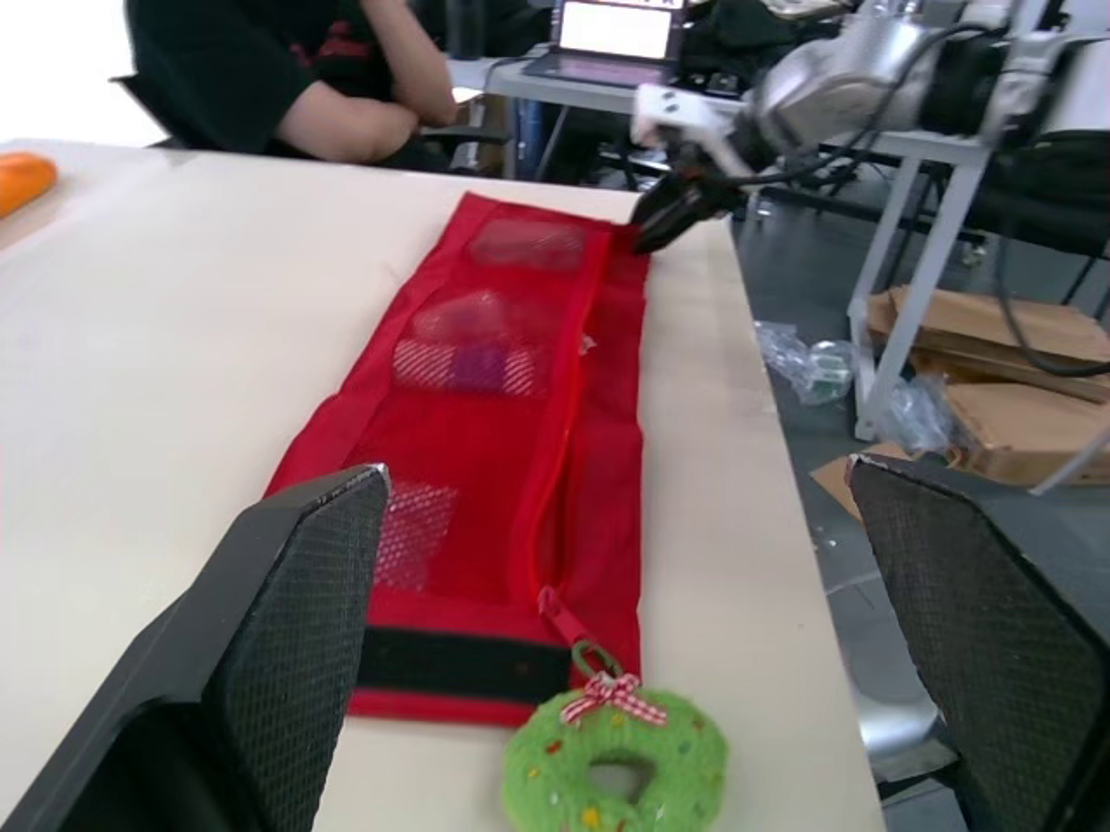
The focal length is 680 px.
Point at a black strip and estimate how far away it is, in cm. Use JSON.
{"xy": [507, 675], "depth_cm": 25.9}
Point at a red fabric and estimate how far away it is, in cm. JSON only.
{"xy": [491, 389], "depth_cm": 39.0}
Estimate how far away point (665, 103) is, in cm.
47.5
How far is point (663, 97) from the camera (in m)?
0.48
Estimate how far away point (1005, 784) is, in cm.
6.9
